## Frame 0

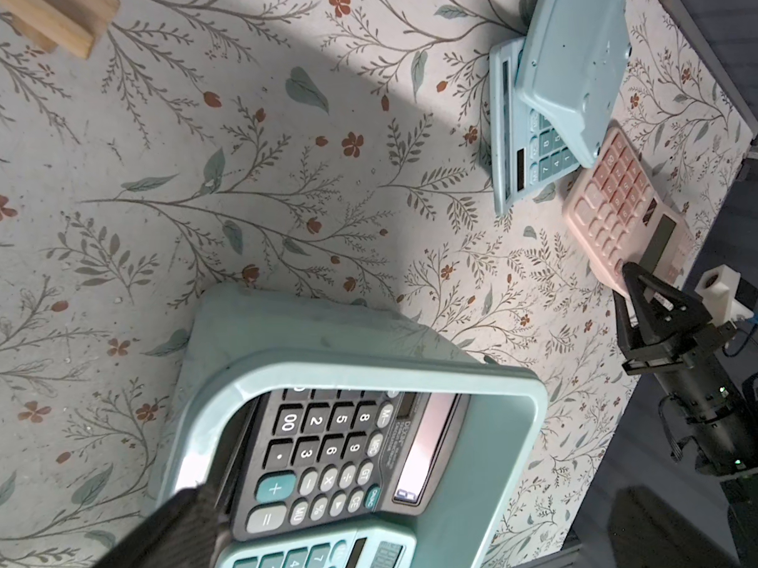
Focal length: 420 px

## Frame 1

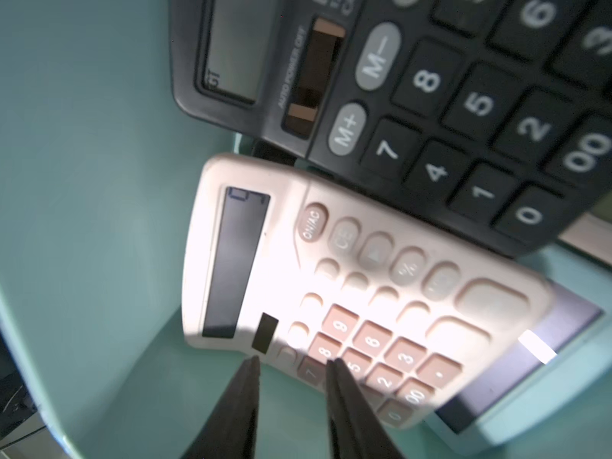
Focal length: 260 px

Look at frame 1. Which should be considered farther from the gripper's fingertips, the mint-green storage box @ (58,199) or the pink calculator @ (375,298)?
the mint-green storage box

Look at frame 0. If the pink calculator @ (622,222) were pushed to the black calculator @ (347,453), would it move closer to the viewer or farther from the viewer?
closer

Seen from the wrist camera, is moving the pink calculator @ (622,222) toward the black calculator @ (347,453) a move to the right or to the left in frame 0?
left

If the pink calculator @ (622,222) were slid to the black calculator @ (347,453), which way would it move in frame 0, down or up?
down

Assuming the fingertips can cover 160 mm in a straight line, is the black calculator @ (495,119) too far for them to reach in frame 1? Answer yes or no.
no

